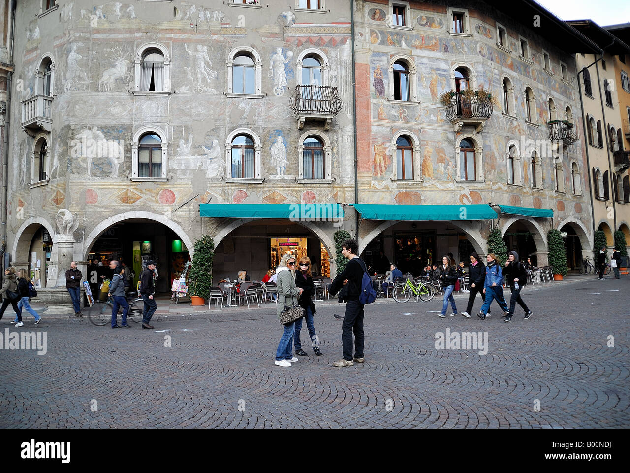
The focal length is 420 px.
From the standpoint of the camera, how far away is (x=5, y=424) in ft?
14.2

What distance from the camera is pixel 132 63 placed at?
17565 millimetres

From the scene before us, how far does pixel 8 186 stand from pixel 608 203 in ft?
116

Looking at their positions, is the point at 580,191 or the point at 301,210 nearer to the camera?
the point at 301,210

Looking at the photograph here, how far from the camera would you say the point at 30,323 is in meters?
12.4

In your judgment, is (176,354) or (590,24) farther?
(590,24)

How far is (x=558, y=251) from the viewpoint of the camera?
23016 mm

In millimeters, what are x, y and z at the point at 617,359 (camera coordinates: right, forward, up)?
(4468, 6204, -1815)

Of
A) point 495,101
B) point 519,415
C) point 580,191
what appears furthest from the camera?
point 580,191

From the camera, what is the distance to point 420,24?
793 inches

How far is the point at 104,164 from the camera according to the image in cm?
1697

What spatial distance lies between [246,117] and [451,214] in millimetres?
9852

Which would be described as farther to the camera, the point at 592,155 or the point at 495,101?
the point at 592,155

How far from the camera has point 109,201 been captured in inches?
663

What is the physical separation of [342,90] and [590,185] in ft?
60.5

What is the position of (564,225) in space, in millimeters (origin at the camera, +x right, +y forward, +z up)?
(15856, 26667, 668)

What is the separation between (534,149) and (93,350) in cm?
2332

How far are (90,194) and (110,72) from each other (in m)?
5.18

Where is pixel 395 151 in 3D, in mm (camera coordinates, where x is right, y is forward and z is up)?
(3702, 19226, 3880)

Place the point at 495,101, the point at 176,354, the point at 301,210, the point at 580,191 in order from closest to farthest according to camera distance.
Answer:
the point at 176,354 < the point at 301,210 < the point at 495,101 < the point at 580,191

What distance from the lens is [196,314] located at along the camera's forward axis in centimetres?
1429

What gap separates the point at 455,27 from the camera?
20.8m

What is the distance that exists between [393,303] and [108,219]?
38.4ft
